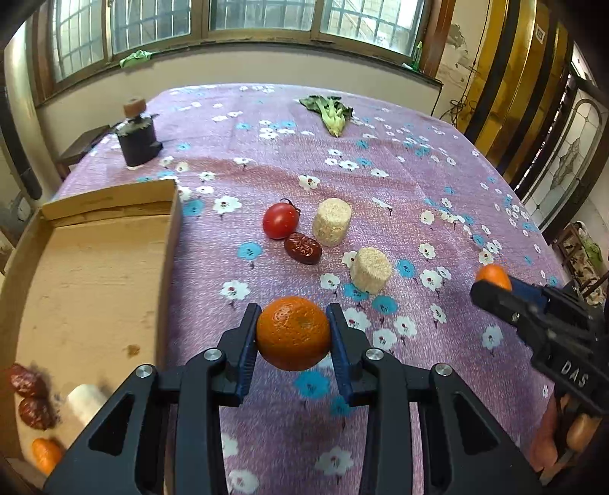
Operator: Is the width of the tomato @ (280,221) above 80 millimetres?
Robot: No.
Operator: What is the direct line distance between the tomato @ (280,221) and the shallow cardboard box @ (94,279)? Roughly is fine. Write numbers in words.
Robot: One hundred eighty millimetres.
